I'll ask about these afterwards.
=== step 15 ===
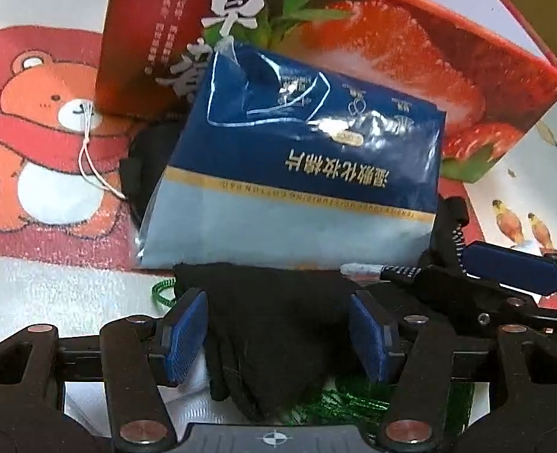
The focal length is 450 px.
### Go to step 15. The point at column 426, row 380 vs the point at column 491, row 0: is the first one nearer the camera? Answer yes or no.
yes

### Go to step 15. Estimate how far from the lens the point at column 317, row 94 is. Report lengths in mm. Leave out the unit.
201

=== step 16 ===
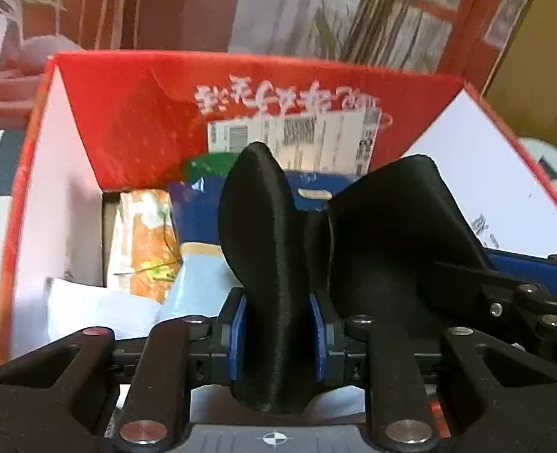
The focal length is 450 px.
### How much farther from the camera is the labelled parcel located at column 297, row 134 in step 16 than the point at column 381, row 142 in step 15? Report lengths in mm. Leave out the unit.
96

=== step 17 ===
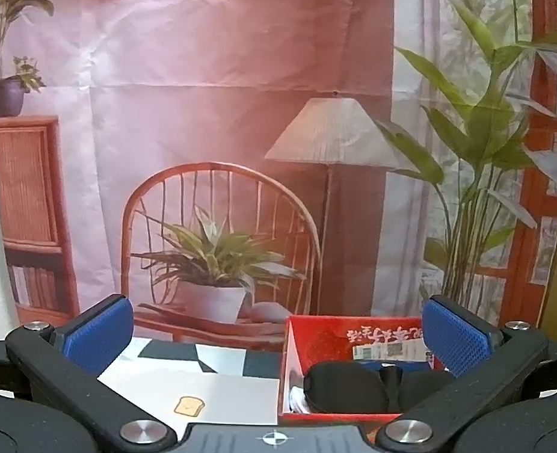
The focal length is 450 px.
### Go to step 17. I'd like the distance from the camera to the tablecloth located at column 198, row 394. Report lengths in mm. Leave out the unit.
668

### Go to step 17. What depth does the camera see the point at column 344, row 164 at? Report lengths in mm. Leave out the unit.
784

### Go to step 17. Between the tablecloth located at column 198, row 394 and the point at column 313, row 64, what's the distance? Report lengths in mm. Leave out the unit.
578

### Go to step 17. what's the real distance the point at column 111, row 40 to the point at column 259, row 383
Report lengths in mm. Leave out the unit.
673

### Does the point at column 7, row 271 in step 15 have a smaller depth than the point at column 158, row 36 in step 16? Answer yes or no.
yes

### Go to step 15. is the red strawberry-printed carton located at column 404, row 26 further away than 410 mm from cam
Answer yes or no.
no

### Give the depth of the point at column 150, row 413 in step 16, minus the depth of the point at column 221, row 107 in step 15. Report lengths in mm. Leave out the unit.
-121

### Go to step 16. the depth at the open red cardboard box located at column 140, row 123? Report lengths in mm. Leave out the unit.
269

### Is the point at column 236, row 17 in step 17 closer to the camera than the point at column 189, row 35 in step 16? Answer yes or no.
no

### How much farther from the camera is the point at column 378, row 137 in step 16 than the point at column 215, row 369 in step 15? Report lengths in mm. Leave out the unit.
157

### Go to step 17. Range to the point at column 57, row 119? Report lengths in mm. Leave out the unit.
817

